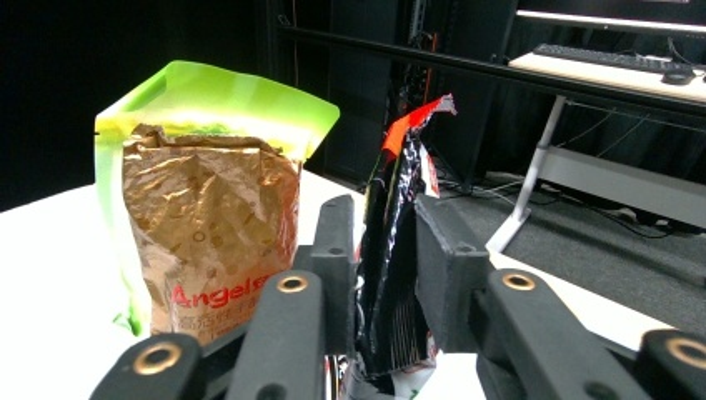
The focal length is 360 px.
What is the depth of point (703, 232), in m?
1.680
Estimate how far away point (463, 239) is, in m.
0.081
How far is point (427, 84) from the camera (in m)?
1.895
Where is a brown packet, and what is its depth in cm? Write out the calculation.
Pixel: (212, 185)
Endpoints: (133, 232), (294, 242)
Size in the image = sqrt((294 - 133)^2 + (242 - 232)^2) = 161 px
True size ≈ 7.9 cm
Depth = focal length * true size / size in the image = 360 * 7.9 / 161 = 17.7 cm
